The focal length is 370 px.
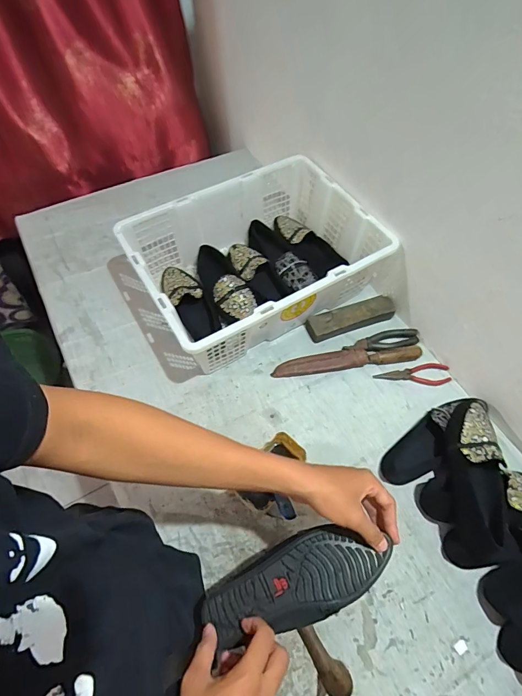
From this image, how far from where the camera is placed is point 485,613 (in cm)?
57.0

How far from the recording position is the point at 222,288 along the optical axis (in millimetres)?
779

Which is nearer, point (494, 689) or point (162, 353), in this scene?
point (494, 689)

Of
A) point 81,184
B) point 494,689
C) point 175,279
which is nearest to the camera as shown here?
point 494,689

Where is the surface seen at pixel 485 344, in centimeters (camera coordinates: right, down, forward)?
(39.9, -0.6, 66.2)

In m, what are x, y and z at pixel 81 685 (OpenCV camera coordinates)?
(-0.113, 0.213, 0.236)

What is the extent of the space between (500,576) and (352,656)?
0.26m

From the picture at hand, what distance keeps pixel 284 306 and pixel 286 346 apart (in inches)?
6.35

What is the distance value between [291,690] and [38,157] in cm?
129.1

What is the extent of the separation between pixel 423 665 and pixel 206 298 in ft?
2.35

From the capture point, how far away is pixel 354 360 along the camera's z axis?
762 millimetres

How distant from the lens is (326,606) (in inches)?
16.59

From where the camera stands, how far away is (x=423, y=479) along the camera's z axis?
26.15 inches

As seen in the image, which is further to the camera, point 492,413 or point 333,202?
point 333,202

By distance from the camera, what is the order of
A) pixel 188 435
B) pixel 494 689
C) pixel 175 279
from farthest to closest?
pixel 175 279
pixel 494 689
pixel 188 435

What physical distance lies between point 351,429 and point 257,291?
36.3cm

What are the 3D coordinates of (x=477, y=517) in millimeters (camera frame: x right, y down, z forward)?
(331, 259, 572)

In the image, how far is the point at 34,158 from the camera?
1019mm

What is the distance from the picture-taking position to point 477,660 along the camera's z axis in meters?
0.54

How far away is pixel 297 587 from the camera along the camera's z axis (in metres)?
0.43

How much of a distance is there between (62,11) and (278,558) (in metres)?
1.05

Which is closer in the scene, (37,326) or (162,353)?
(162,353)

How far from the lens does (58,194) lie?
1.11 m
